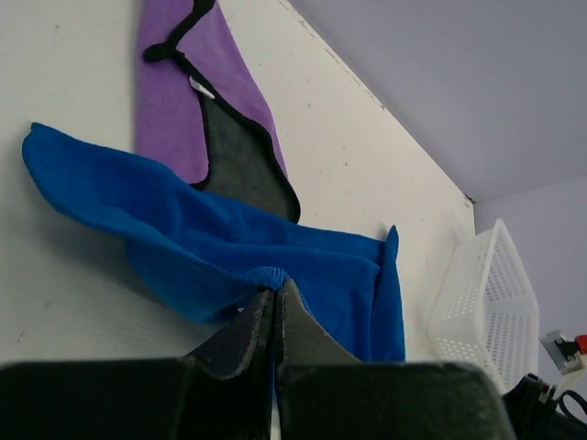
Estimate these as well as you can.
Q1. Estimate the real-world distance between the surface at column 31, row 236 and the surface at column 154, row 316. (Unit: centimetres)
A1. 11.1 centimetres

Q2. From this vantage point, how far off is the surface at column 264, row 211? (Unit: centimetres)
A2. 40.3 centimetres

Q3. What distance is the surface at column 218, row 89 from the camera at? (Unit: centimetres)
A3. 40.4 centimetres

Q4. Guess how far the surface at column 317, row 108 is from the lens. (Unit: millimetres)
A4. 551 millimetres

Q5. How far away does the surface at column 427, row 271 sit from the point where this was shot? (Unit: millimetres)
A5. 693 millimetres

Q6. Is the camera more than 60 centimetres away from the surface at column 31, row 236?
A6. No

